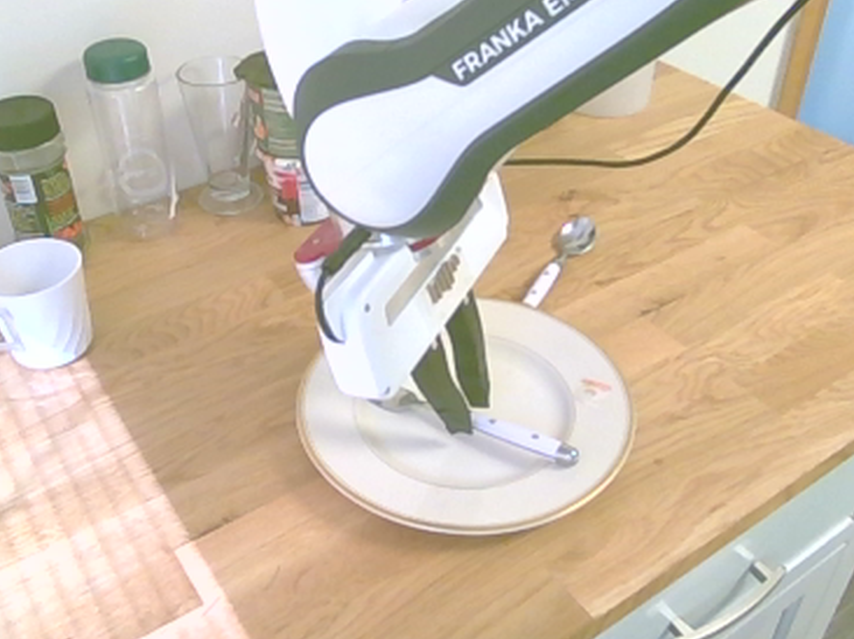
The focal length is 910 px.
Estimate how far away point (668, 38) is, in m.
0.337
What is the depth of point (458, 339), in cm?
65.8
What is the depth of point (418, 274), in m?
0.590
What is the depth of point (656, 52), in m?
0.342
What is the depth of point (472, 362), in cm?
66.5
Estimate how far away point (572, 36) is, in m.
0.348
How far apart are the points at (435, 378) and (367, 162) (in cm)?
26.0
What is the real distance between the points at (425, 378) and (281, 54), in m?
0.248
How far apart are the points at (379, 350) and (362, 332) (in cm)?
2.0
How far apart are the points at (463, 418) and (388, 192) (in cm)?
28.6
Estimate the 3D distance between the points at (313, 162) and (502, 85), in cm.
10.2
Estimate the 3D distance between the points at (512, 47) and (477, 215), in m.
0.289
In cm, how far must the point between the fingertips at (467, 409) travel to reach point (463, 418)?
2.4
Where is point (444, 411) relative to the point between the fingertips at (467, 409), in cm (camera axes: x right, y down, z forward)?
-1.9, -0.1, -1.9
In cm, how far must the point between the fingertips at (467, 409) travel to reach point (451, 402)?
3.7
